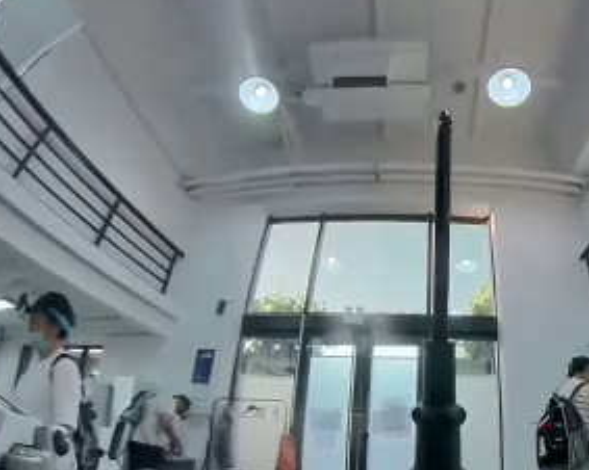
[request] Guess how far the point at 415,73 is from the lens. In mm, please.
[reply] The camera is 3957 mm from the point at 415,73.
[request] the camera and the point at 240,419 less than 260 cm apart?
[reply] No
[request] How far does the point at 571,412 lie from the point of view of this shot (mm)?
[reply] I'd say 1043 mm.
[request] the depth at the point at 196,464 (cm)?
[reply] Somewhere near 349.2 cm.
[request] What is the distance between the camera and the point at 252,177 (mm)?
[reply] The point at 252,177 sits about 5581 mm away.
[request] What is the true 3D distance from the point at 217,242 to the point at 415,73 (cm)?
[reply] Somewhere around 372.7 cm.
